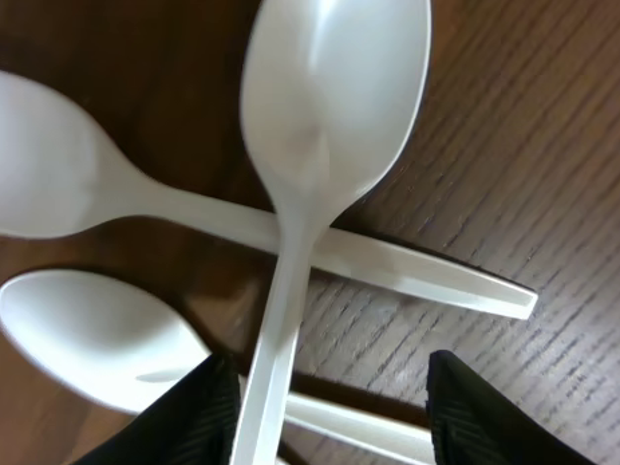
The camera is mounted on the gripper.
By how much does the camera's distance to the spot at pixel (91, 345) exceed its distance to the spot at pixel (597, 237)? Tell me briefly.
Close to 2.0 cm.

Distance of the spot at pixel (431, 201) from camera < 5 cm? Write 1 for yes and 0 for no.
0

23 cm — is the spot at pixel (54, 54) closer than that to the camera? Write 1 for yes and 0 for no.
1

